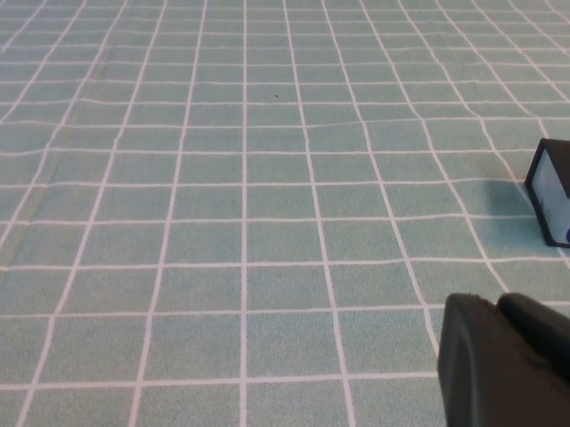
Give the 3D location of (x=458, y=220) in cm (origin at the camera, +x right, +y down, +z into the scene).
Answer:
(11.3, -0.1, 34.6)

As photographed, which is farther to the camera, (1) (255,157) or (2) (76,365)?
(1) (255,157)

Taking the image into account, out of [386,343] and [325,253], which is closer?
[386,343]

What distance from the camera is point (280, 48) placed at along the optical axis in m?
0.558

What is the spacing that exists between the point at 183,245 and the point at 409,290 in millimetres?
134

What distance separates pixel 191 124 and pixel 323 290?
203mm

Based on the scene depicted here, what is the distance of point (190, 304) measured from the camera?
0.289 metres

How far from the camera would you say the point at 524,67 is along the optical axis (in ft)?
1.729

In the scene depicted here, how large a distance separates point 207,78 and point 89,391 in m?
0.328

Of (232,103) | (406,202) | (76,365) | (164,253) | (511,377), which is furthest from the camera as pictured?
(232,103)

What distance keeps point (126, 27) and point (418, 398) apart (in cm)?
51.3

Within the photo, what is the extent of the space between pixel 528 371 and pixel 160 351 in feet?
0.693

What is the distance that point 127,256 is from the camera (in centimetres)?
31.7

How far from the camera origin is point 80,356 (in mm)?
264

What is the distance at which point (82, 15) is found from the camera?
622mm

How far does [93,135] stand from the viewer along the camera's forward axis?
1.376ft

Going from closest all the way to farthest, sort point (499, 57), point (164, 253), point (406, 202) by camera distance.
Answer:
point (164, 253) < point (406, 202) < point (499, 57)

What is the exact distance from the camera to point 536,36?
0.587m

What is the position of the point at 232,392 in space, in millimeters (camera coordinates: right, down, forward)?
(-23, 79, 249)

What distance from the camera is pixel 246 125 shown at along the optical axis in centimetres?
43.5

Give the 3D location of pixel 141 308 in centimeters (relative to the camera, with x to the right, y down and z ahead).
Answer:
(-7.5, 4.7, 28.7)

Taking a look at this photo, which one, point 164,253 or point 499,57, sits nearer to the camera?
point 164,253

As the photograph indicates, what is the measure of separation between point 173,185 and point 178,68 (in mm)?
189
